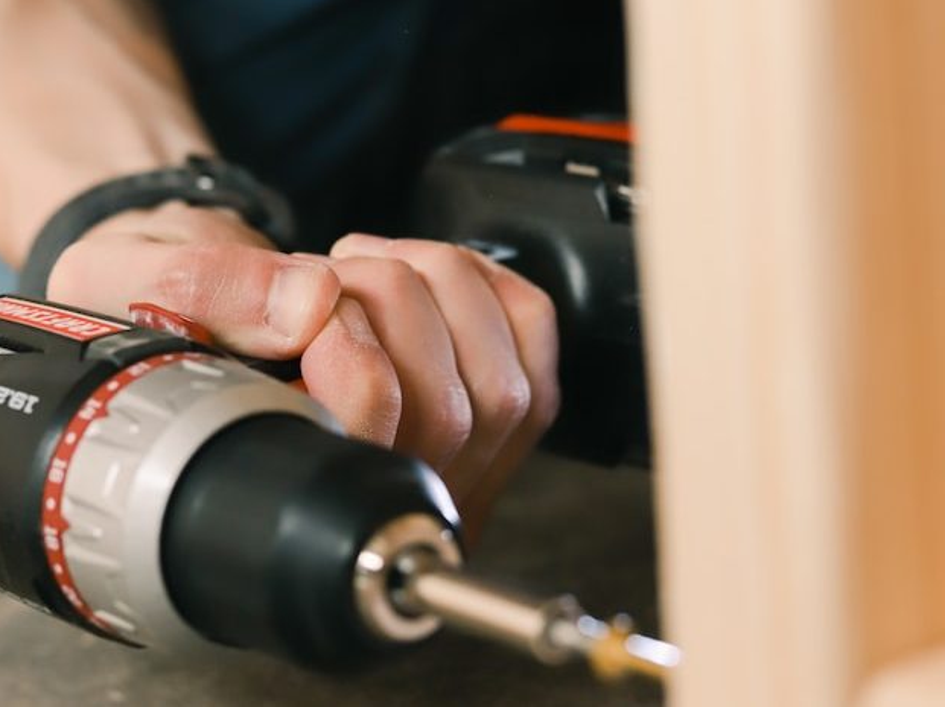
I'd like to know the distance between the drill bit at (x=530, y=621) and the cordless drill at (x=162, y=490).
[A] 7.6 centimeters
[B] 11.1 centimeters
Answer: [B] 11.1 centimeters
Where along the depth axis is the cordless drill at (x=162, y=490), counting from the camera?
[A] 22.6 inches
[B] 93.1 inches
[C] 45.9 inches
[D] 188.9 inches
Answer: [A] 22.6 inches
